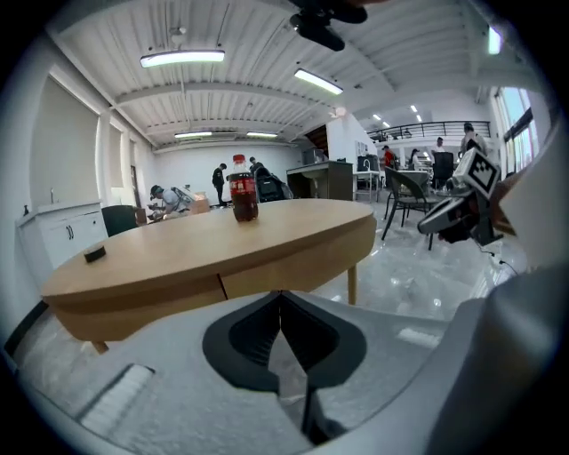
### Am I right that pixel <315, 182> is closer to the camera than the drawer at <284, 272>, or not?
No

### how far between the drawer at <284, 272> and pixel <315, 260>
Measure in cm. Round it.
Approx. 6 cm

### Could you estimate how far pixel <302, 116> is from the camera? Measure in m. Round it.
Approx. 3.95 m

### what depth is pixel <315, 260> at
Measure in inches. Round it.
Approx. 9 in

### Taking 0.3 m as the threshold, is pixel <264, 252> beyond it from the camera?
No

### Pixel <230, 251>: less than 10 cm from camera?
No

